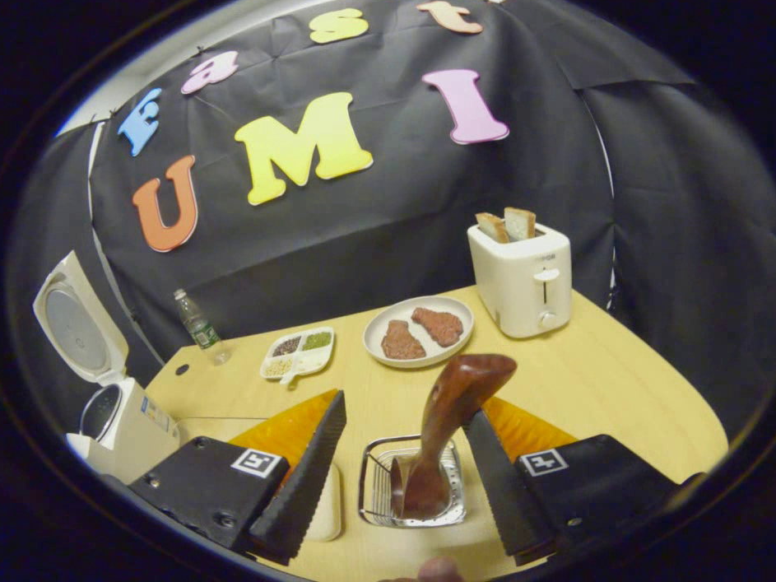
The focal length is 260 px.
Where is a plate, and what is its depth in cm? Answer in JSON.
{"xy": [436, 303], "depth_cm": 53.2}
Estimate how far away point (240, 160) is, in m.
0.548
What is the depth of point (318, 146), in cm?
56.5
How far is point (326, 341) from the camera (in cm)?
51.1
